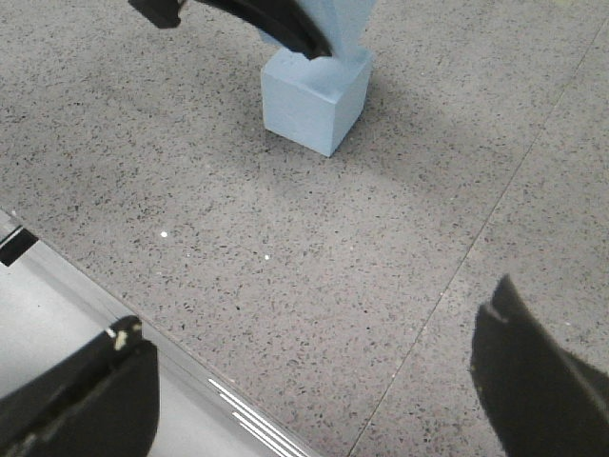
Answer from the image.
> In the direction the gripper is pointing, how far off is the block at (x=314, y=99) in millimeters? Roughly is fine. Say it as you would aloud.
two hundred thirty millimetres
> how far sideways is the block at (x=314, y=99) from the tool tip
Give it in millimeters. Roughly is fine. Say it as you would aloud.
right by four millimetres
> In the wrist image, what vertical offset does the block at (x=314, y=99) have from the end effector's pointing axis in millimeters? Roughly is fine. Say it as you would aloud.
up by thirty-four millimetres
